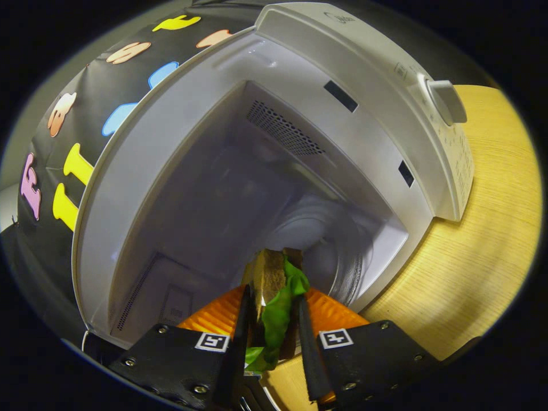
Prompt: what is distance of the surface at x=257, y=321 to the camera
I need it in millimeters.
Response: I'd estimate 87 millimeters.

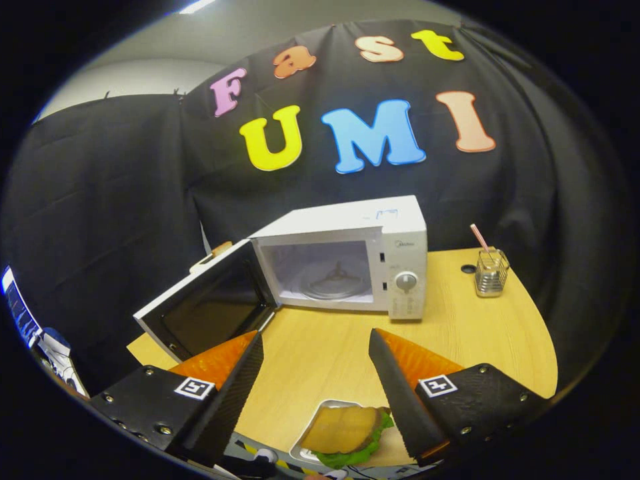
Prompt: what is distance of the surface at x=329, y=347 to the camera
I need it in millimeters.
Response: I'd estimate 412 millimeters.

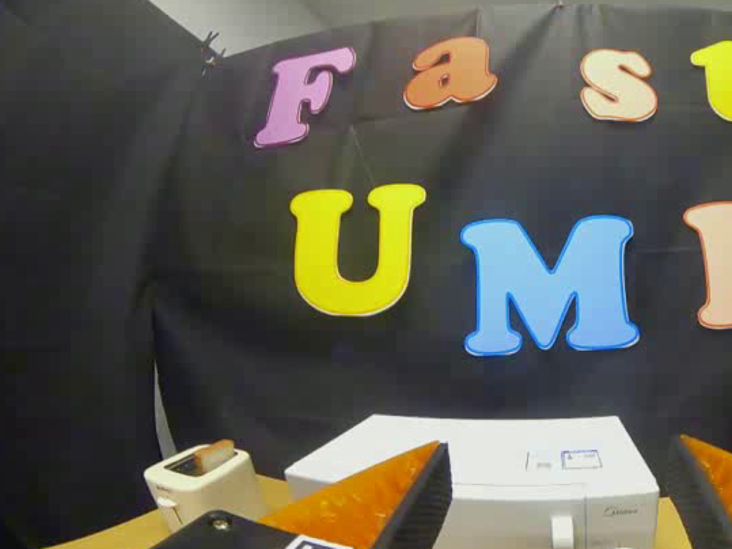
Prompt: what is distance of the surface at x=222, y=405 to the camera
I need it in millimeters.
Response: I'd estimate 1074 millimeters.

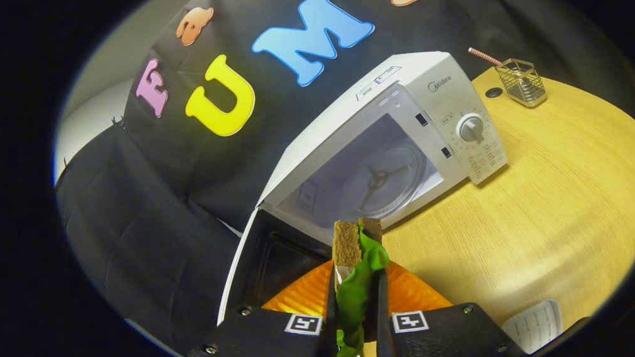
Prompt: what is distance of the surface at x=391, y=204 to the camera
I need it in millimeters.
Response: I'd estimate 367 millimeters.

